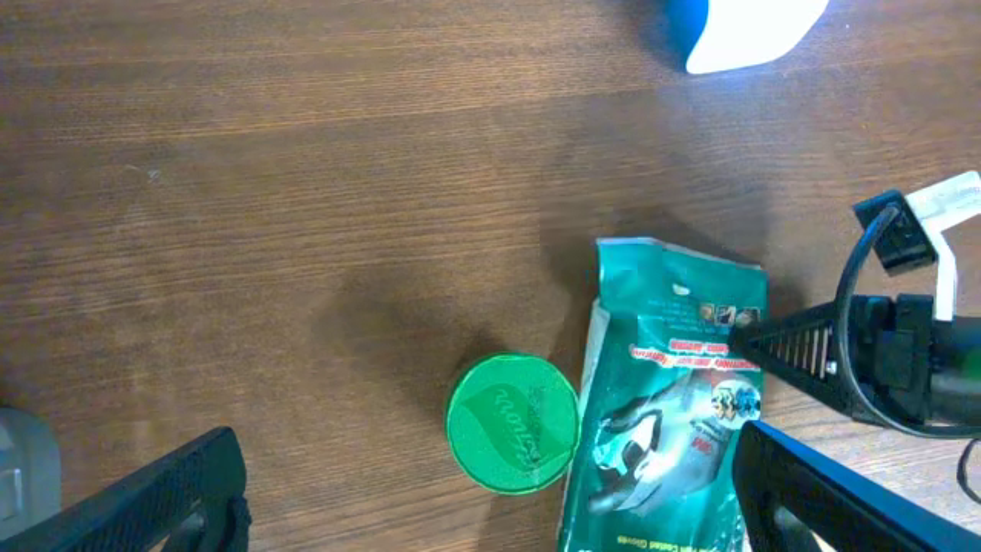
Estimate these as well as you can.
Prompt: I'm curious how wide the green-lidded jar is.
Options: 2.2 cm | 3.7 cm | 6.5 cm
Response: 6.5 cm

